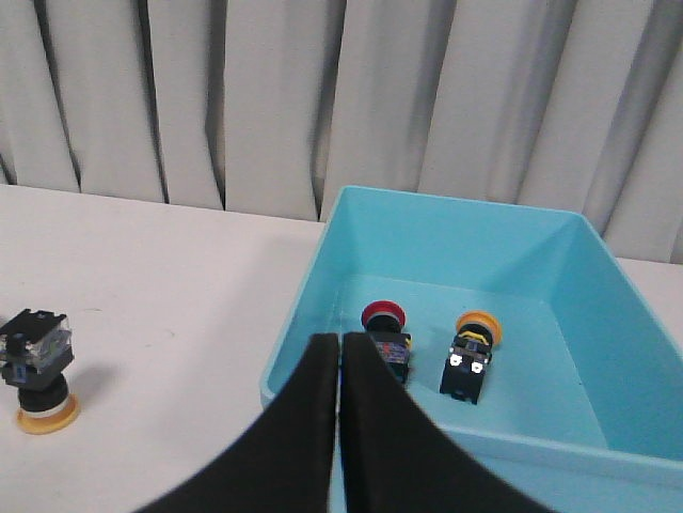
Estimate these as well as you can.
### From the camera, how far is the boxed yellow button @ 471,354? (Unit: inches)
15.5 inches.

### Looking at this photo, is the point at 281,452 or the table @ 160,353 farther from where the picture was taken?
The table @ 160,353.

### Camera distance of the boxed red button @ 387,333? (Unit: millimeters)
411 millimeters.

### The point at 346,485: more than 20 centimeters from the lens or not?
No.

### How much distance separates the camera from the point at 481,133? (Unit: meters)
0.582 meters.

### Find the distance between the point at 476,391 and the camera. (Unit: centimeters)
39.5 centimeters.

